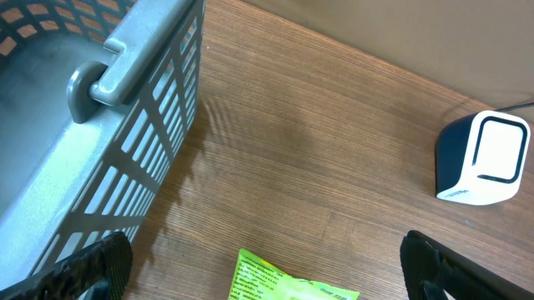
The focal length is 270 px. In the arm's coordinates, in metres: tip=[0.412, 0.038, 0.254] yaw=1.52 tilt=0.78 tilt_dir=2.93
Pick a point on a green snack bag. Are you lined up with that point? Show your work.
Green snack bag: at (260, 282)
Going straight down, the gripper lands at: (234, 240)
Gap right in the image ≈ 0.031 m
Gap up in the image ≈ -0.045 m
Image right, in the arm's axes = (cos(yaw), sin(yaw)) = (cos(1.52), sin(1.52)) = (0.051, 0.999)
Image up, in the arm's axes = (-sin(yaw), cos(yaw)) = (-0.999, 0.051)
Move = gap right · image right + gap up · image up = 0.031 · (0.051, 0.999) + (-0.045) · (-0.999, 0.051) = (0.047, 0.029) m
Goal = tip + move = (0.412, 0.038) + (0.047, 0.029) = (0.459, 0.067) m
Length of the move = √(0.047² + 0.029²) = 0.055 m
Lined up (within 0.02 m)? 0.055 ≥ 0.02, so no
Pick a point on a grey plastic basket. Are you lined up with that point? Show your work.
Grey plastic basket: at (98, 99)
Going straight down, the gripper lands at: (234, 240)
Gap right in the image ≈ -0.072 m
Gap up in the image ≈ 0.059 m
Image right, in the arm's axes = (cos(yaw), sin(yaw)) = (cos(1.52), sin(1.52)) = (0.051, 0.999)
Image up, in the arm's axes = (-sin(yaw), cos(yaw)) = (-0.999, 0.051)
Move = gap right · image right + gap up · image up = -0.072 · (0.051, 0.999) + 0.059 · (-0.999, 0.051) = (-0.063, -0.069) m
Goal = tip + move = (0.412, 0.038) + (-0.063, -0.069) = (0.349, -0.031) m
Length of the move = √((-0.063)² + (-0.069)²) = 0.093 m
Lined up (within 0.02 m)? 0.093 ≥ 0.02, so no
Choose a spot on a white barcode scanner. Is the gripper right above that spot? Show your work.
White barcode scanner: at (482, 141)
Going straight down, the gripper lands at: (234, 240)
Gap right in the image ≈ 0.320 m
Gap up in the image ≈ 0.128 m
Image right, in the arm's axes = (cos(yaw), sin(yaw)) = (cos(1.52), sin(1.52)) = (0.051, 0.999)
Image up, in the arm's axes = (-sin(yaw), cos(yaw)) = (-0.999, 0.051)
Move = gap right · image right + gap up · image up = 0.320 · (0.051, 0.999) + 0.128 · (-0.999, 0.051) = (-0.112, 0.326) m
Goal = tip + move = (0.412, 0.038) + (-0.112, 0.326) = (0.300, 0.364) m
Length of the move = √((-0.112)² + 0.326²) = 0.345 m
Lined up (within 0.02 m)? 0.345 ≥ 0.02, so no
